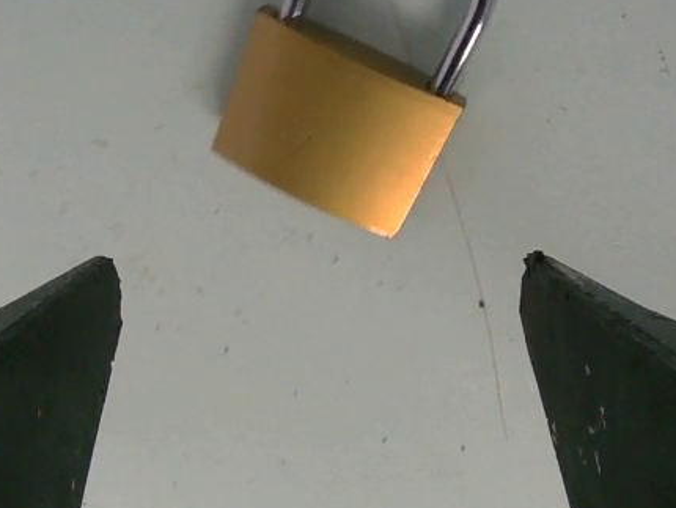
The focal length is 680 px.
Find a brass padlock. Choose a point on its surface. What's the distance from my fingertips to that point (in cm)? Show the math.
Where the fingertips would meet: pixel (320, 272), depth ≈ 14.9 cm
Brass padlock: pixel (338, 121), depth ≈ 19.8 cm
Ahead = object depth − fingertip depth = 19.8 − 14.9 = 4.9 cm
Right of the fingertips ≈ 0.5 cm
Down from the fingertips ≈ -3.8 cm
Distance = √(ahead² + right² + down²) = √(4.9² + 0.5² + (-3.8)²) = 6.2 cm
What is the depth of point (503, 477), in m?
0.27
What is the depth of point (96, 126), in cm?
24.4
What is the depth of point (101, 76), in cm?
23.4
